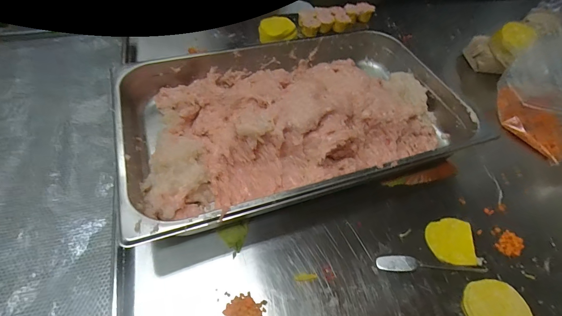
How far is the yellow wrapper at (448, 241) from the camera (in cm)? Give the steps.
Edge pixels: (425, 239), (473, 239)
Actual span ≈ 6.5 cm
Span in the image = 473 - 425 = 48 px
Focal length ≈ 310 px
Depth = focal length × actual span / span in the image = 310 × 6.5 / 48 = 42.0 cm
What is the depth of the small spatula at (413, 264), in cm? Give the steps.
Edge pixels: (376, 267), (486, 267)
Actual span ≈ 14.0 cm
Span in the image = 486 - 376 = 110 px
Depth = focal length × actual span / span in the image = 310 × 14.0 / 110 = 39.5 cm
